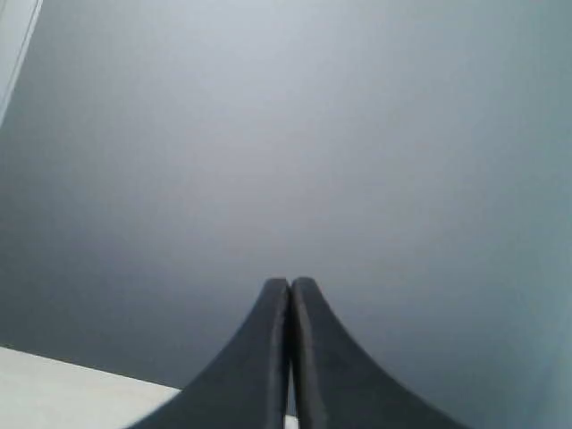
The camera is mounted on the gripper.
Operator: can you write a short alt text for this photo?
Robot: a dark, pointed gripper in front of a plain blue-grey surface with a pale strip along the bottom left.
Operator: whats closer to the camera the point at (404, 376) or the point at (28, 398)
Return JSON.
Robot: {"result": "point at (28, 398)"}
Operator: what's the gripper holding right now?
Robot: nothing that i can see
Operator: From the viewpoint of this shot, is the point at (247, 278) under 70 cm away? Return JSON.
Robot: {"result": false}
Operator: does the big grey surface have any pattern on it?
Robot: no, it looks plain and smooth
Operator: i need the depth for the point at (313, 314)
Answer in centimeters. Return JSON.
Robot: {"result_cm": 9.5}
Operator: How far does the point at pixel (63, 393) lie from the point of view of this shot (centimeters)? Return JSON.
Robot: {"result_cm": 58.0}
